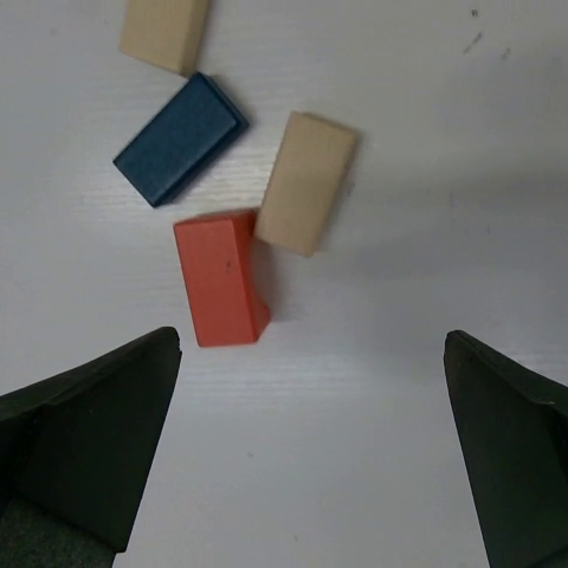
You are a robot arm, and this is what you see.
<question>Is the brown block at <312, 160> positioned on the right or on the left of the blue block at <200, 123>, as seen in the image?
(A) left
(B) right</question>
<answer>B</answer>
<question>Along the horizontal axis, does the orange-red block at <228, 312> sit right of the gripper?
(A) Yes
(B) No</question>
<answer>B</answer>
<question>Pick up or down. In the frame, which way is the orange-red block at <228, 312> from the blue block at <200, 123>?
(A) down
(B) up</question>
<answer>A</answer>
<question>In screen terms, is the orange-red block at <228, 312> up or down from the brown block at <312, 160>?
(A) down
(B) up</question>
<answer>A</answer>
